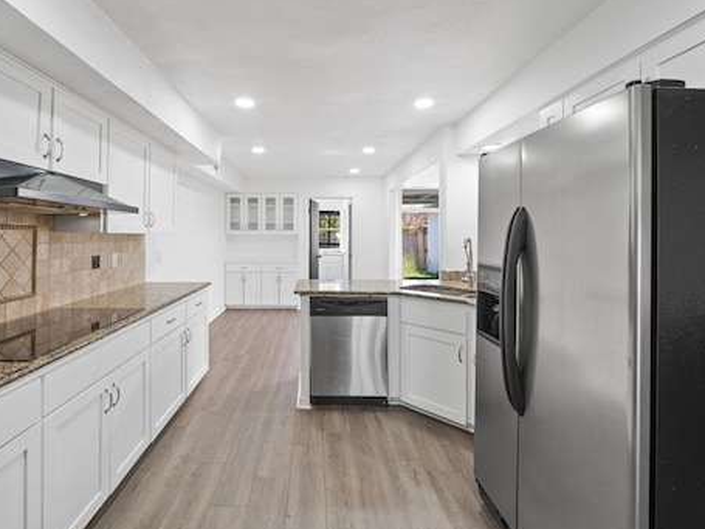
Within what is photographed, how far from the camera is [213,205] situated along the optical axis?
699 centimetres

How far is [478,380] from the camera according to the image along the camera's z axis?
7.32ft

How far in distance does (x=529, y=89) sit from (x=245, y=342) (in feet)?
13.3

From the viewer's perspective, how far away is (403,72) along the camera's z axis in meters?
2.95

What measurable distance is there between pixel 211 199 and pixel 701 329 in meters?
6.61

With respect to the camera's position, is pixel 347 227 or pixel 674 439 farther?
pixel 347 227

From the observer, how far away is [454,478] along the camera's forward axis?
249cm

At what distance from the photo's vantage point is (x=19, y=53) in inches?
68.4

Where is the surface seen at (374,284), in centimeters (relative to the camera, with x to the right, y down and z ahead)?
(17, 17, 384)

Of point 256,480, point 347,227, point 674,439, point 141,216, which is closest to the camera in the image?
point 674,439

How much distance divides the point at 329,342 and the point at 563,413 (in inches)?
82.9

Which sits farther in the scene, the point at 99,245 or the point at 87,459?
the point at 99,245

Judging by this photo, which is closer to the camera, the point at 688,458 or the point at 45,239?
the point at 688,458

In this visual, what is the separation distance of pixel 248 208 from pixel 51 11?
243 inches

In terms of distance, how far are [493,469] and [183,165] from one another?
3.91 metres

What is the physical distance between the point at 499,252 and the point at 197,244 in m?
5.01

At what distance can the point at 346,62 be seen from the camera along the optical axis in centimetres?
276

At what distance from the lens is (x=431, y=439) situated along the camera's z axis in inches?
117

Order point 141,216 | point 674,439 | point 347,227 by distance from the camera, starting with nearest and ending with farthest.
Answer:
point 674,439 → point 141,216 → point 347,227

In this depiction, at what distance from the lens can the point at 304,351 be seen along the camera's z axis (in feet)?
11.2

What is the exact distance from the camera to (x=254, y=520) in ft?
6.66

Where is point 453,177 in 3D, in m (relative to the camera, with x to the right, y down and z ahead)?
(0.93, -0.83, 4.28)

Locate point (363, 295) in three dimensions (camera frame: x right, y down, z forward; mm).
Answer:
(68, 232, 3413)
